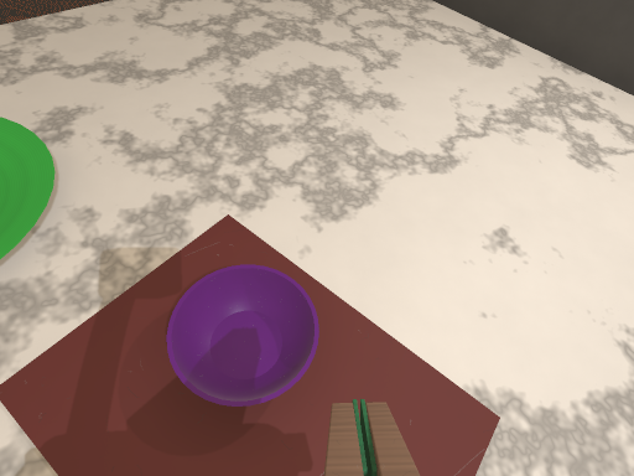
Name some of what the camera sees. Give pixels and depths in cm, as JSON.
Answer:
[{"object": "bowl", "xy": [243, 335], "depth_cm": 28.1}]

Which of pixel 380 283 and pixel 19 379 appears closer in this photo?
pixel 19 379

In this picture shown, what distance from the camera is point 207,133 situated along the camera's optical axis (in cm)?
42.0

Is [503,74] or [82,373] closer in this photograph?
[82,373]

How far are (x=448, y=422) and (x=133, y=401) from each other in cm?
21.4

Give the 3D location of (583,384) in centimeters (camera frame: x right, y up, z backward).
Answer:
(20.6, -11.3, -29.3)

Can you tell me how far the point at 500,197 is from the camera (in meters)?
0.410

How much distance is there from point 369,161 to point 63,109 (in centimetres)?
34.0

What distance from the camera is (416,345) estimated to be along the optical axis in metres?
0.297

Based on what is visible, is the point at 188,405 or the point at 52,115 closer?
the point at 188,405

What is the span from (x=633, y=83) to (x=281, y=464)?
70.9 centimetres

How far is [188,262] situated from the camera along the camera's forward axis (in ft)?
1.040

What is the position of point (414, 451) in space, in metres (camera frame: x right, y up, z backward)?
(0.064, -0.141, -0.250)

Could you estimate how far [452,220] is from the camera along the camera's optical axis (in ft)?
1.255

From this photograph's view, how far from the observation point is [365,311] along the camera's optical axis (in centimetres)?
31.0

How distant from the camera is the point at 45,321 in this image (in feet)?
0.905

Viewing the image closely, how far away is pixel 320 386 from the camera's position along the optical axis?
10.58 inches

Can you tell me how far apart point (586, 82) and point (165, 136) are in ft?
2.046
